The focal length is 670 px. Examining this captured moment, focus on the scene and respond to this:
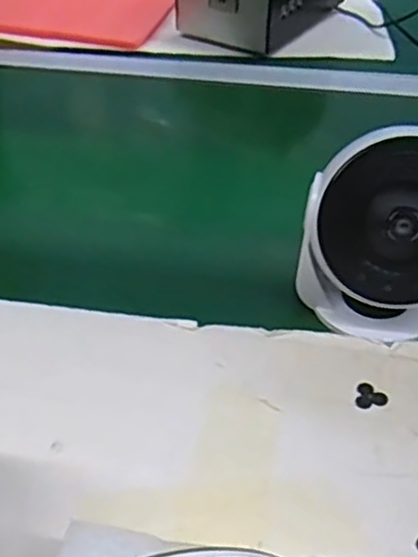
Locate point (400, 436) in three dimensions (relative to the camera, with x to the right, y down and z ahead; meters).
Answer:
(0.110, 0.090, 0.387)

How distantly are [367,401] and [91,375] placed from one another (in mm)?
168

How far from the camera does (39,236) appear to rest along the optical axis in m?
1.47

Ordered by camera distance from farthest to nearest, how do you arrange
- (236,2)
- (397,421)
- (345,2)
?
(345,2)
(236,2)
(397,421)

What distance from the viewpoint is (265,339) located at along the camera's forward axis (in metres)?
0.44

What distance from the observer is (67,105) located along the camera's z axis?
4.363 feet

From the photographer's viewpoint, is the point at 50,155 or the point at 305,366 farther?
the point at 50,155

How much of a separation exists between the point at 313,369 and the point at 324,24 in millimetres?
569

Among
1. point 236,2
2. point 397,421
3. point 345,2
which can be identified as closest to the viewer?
point 397,421

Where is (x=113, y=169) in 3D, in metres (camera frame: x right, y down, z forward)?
(-0.195, -0.221, 1.396)

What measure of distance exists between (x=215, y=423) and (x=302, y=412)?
0.05m

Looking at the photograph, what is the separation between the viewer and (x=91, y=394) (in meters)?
0.40

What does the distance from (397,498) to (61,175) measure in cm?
117.6

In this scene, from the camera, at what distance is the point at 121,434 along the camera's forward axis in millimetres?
379

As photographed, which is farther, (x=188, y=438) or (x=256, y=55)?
(x=256, y=55)

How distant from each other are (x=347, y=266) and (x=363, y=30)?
0.53 metres

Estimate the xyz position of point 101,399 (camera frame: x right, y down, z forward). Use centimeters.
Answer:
(-6.5, 7.3, 39.9)

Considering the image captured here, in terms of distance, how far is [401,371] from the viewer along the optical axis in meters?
0.42

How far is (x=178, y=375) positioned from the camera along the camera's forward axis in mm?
414

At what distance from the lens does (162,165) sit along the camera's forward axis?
4.576ft

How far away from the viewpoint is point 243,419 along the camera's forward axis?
390mm

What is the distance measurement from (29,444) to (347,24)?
0.68 m

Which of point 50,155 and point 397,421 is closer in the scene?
point 397,421
